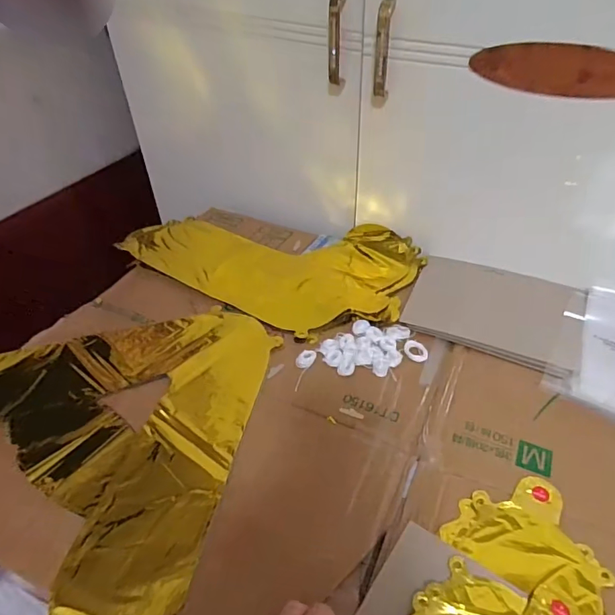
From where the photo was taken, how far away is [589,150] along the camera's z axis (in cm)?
58.7

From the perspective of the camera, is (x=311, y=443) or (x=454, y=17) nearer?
(x=311, y=443)

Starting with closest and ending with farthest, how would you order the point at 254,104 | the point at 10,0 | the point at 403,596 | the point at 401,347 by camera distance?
the point at 403,596 → the point at 401,347 → the point at 254,104 → the point at 10,0

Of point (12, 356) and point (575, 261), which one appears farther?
point (575, 261)

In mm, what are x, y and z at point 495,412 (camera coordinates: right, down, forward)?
(204, 114, 499)

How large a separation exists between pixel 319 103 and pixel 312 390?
0.417 meters

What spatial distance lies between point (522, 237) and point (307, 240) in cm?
32.3

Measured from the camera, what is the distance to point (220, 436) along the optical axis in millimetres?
483

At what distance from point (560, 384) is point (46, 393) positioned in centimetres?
57.2

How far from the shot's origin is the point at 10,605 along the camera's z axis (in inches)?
29.52

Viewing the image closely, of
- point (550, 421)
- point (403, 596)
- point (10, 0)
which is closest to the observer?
point (403, 596)

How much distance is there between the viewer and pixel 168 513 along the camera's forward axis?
0.423 m

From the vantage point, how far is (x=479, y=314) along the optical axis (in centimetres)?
70.2

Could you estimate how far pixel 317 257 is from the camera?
72.6 centimetres

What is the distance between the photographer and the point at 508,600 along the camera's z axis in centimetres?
36.4

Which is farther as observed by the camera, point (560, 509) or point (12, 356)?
point (12, 356)

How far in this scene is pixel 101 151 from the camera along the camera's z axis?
1.140 meters

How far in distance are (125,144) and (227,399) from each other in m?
0.900

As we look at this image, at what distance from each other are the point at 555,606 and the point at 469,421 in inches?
7.04

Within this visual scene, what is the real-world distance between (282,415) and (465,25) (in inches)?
23.37

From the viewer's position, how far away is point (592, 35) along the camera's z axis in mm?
617

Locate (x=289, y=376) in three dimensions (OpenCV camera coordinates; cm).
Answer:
(-2.1, 8.1, 54.3)

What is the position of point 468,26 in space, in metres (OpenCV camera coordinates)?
(0.228, -0.393, 0.672)
